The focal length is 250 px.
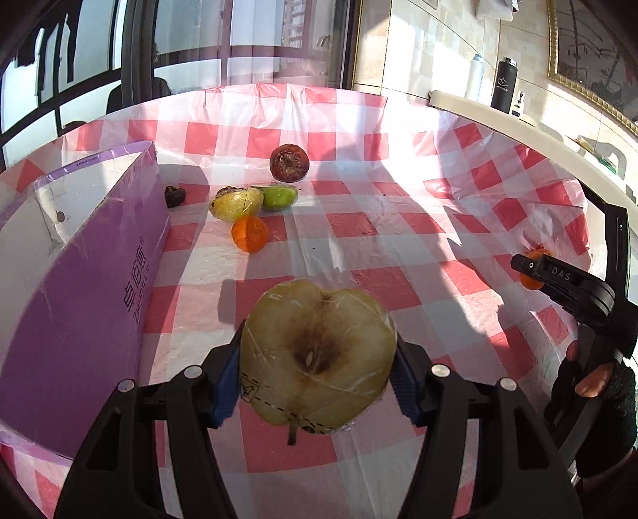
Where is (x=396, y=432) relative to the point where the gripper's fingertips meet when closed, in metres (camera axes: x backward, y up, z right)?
(-0.002, -0.081, 0.053)

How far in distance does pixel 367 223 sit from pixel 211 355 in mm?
272

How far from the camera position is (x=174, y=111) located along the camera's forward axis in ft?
0.957

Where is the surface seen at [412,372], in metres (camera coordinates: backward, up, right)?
(-0.075, -0.038, 0.033)

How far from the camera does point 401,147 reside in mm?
438

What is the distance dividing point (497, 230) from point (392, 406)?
1.248 feet

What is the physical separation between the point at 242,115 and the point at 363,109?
21.9 centimetres

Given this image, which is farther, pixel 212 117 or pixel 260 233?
pixel 212 117

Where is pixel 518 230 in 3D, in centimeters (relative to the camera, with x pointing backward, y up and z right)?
(-34.1, 6.0, 36.9)

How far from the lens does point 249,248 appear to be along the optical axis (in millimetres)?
247

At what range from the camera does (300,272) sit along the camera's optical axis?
9.46 inches

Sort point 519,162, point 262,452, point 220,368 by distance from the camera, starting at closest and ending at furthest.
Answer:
point 220,368, point 262,452, point 519,162

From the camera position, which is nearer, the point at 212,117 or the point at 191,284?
the point at 191,284

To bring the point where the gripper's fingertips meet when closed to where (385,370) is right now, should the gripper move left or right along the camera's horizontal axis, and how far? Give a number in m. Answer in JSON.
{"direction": "right", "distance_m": 0.026}

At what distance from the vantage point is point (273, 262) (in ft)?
0.814

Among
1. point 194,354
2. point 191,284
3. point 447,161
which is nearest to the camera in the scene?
point 194,354

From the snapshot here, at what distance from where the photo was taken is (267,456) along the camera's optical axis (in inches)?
4.56

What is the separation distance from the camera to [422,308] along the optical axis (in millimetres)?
217

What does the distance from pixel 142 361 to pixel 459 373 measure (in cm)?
25.9

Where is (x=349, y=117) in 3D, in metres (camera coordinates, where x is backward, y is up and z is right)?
(-0.394, 0.267, 0.058)

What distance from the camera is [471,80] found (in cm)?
48.5

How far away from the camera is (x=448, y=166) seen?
1.421 ft

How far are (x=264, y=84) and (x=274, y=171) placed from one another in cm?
15.7

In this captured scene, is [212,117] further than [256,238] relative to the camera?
Yes

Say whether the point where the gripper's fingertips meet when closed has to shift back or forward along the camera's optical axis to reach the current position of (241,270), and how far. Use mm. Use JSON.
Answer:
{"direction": "forward", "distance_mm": 105}

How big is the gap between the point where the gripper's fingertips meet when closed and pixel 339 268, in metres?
0.124

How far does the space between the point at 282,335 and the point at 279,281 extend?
0.467 feet
